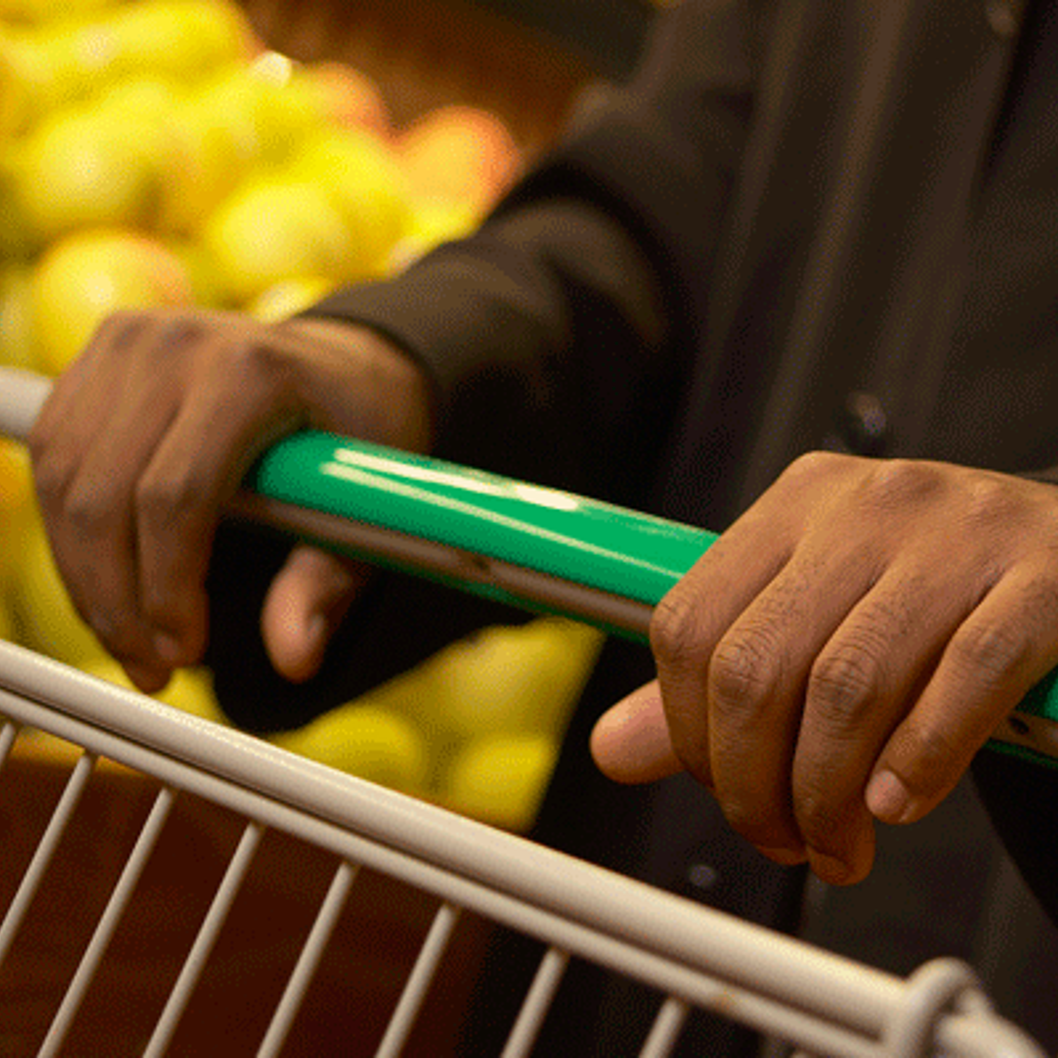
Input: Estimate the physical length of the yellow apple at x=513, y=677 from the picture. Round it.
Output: About 0.09 m
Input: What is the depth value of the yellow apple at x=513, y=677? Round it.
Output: About 0.89 m
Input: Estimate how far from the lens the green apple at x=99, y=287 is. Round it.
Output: About 0.85 m
